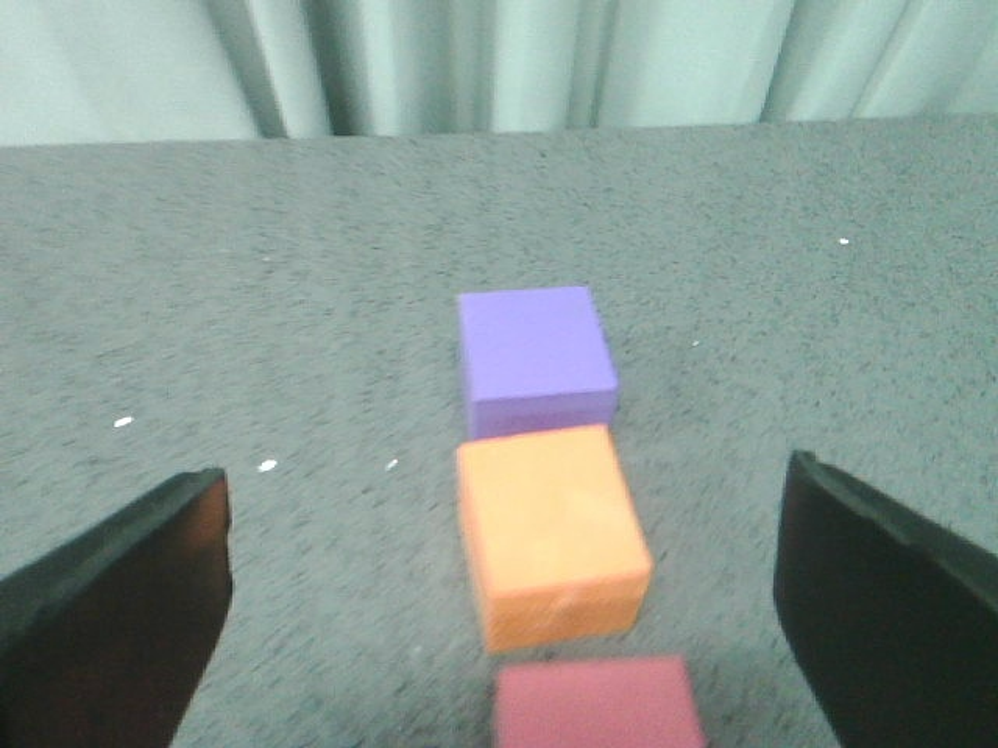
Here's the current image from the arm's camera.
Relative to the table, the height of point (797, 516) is 22.4 centimeters.
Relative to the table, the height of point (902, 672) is 23.1 centimeters.
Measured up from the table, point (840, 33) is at 6.3 centimeters.
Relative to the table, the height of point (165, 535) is 23.2 centimeters.
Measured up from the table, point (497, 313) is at 5.9 centimeters.
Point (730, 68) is 4.2 centimeters above the table.
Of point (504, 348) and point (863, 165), point (504, 348) is higher.
